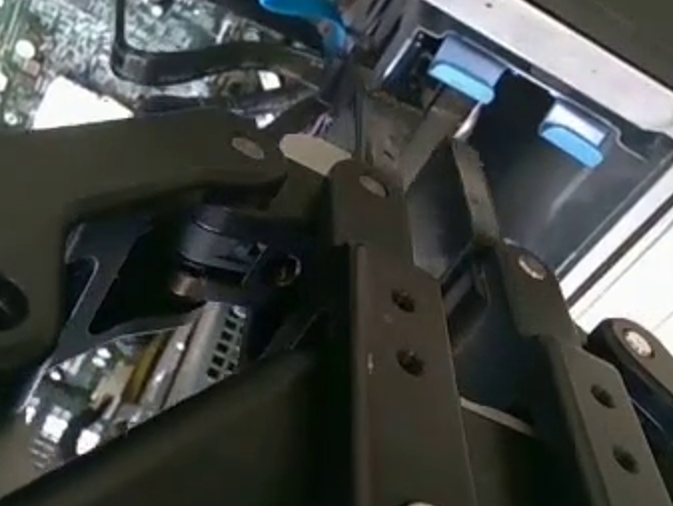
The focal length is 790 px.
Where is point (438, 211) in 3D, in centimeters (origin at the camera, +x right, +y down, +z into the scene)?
(1.8, -0.7, 13.7)

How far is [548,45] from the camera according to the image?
0.164m

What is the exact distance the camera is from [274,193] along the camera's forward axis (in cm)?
10.7

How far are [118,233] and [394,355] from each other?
0.115 feet

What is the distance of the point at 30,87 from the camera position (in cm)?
36.7

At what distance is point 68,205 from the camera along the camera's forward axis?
0.082 metres

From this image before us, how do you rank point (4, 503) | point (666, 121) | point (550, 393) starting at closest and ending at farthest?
point (4, 503), point (550, 393), point (666, 121)

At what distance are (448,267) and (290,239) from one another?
31 mm

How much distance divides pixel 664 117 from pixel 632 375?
0.086 metres

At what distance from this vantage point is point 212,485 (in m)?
0.068

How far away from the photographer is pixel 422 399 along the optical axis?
0.077 m

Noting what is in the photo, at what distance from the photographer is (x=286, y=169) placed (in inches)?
4.22

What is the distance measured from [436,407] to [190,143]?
0.157ft

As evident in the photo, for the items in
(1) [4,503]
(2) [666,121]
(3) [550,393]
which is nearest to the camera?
(1) [4,503]

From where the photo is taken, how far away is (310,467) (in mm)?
74

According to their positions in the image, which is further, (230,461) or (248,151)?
(248,151)

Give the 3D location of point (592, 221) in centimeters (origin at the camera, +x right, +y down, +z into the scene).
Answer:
(6.9, -0.9, 20.7)

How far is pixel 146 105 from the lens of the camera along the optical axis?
358 millimetres

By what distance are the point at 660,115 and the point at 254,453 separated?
13.5cm

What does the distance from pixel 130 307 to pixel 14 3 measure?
29.0cm

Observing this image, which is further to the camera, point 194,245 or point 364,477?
point 194,245

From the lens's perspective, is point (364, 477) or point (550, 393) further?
point (550, 393)

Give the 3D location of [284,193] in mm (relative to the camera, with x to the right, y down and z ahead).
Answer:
(-7, -9, 111)
